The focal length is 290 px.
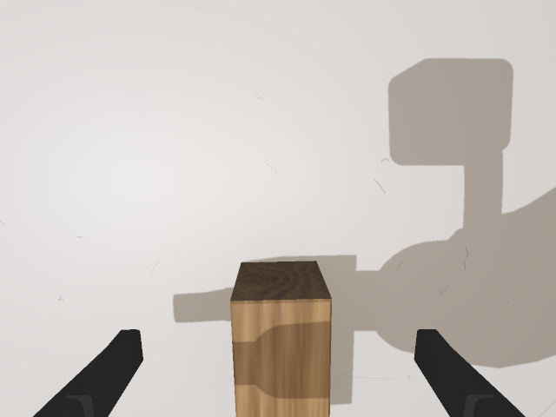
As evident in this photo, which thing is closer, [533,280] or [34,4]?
[34,4]

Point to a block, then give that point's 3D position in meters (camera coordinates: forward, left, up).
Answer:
(281, 340), at (0.099, -0.001, -0.044)

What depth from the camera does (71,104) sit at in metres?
0.12

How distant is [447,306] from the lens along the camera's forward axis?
0.14 m

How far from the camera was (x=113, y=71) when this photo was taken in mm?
116

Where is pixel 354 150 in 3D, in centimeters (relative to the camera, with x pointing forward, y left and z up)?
(12.3, -3.2, 2.4)

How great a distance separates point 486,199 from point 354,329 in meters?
0.08

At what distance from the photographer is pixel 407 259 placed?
13.3cm

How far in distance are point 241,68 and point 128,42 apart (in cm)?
4.5

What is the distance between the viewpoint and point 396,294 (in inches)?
5.34

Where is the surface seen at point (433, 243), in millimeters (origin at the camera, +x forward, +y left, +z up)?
(132, -69, -16)

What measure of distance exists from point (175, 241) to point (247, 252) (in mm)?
32

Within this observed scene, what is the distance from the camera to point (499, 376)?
0.475 ft

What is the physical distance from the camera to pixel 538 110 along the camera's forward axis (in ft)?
0.40

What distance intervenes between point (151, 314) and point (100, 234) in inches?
1.66

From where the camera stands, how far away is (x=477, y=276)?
0.14 meters
